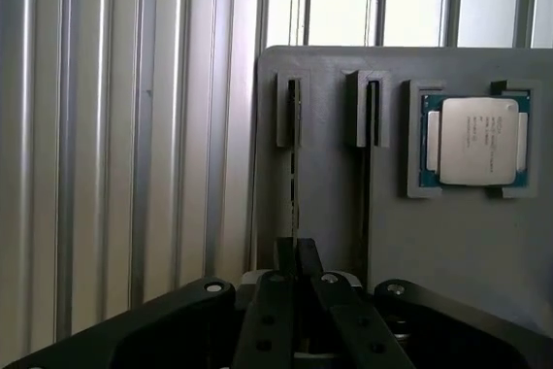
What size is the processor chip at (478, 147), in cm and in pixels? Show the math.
Actual span ≈ 4.3 cm
Edges: (478, 97), (478, 184)
Span in the image = 184 − 97 = 87 px
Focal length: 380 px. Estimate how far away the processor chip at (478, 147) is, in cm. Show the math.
Distance from the camera = focal length × actual span / span in the image = 380 × 4.3 / 87 = 18.8 cm
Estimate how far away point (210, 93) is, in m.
0.201
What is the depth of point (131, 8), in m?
0.198
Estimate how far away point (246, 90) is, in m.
0.200
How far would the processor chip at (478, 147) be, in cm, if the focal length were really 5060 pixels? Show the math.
Distance from the camera = focal length × actual span / span in the image = 5060 × 4.3 / 87 = 250.1 cm
